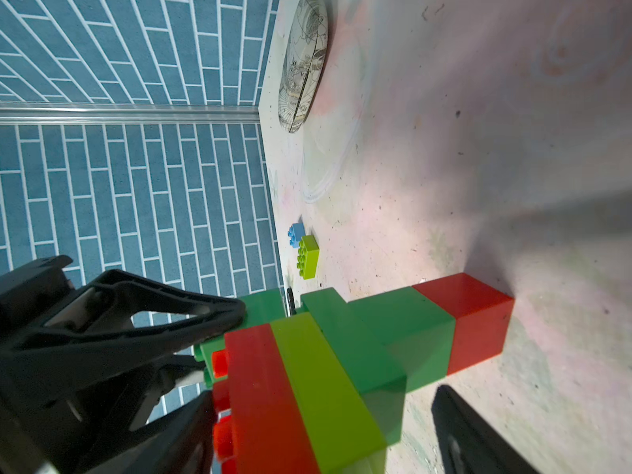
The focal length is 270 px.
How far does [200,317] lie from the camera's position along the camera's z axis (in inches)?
4.80

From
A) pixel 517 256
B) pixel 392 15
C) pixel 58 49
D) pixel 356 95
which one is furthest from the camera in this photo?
pixel 58 49

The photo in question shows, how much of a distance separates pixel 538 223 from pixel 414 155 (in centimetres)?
8.9

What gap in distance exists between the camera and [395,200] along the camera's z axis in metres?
0.211

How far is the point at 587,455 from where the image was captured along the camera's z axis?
0.107 metres

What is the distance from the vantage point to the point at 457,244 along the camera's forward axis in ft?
0.520

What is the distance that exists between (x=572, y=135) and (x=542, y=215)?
1.20 inches

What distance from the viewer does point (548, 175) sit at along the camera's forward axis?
11.0 centimetres

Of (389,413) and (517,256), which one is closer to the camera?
(389,413)

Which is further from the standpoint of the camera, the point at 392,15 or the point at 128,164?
the point at 128,164

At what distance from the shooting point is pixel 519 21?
0.377 feet

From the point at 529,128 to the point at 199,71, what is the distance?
2.263 ft

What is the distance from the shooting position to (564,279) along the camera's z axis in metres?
0.108

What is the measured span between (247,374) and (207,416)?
0.055ft

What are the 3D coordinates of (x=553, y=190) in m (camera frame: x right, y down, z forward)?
(0.098, -0.018, 0.109)

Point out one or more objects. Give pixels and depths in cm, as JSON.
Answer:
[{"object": "green block", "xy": [348, 369], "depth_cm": 9.0}]

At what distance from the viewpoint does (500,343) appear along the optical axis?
13.3cm

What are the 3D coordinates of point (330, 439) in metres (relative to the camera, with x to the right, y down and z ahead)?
(0.004, 0.050, 0.069)
